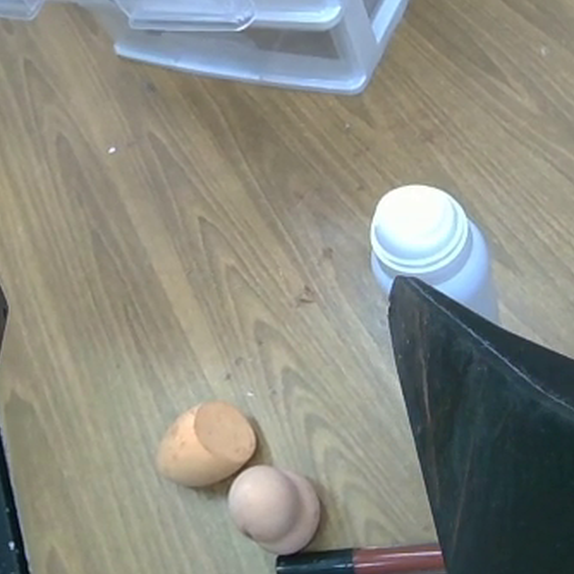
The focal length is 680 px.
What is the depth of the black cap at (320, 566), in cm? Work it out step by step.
Physical size: about 3.7 cm
Opposite edges: (275, 571), (352, 564)
Apparent size = sqrt((352 - 275)^2 + (571 - 564)^2) = 77 px
Depth = focal length * physical size / apparent size = 680 * 3.7 / 77 = 32.7 cm
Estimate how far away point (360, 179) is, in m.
0.43
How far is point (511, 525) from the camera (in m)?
0.09
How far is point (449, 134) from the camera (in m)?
0.42
